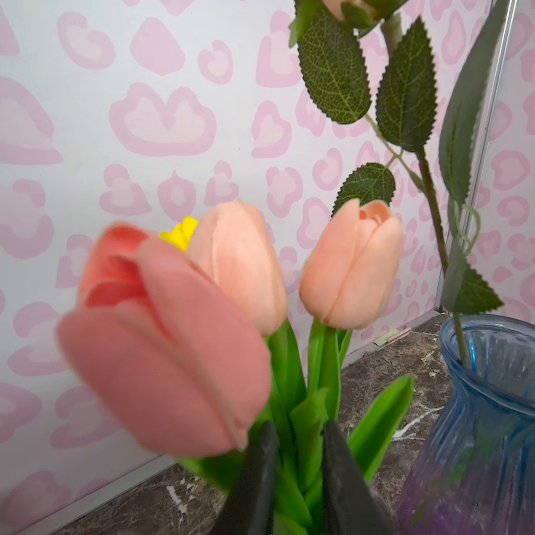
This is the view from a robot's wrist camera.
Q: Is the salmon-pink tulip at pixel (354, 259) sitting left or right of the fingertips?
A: From what I can see, right.
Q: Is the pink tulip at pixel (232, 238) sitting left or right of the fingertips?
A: From what I can see, left.
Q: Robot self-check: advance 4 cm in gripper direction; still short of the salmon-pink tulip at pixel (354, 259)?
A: no
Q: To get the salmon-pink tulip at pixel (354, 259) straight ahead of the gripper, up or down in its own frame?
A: The gripper should go up.
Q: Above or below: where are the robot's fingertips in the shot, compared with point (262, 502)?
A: The robot's fingertips appear above point (262, 502) in the shot.
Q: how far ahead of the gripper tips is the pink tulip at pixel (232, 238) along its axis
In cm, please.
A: About 1.7 cm.
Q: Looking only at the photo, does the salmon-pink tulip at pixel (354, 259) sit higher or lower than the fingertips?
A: The salmon-pink tulip at pixel (354, 259) is higher in the photo.
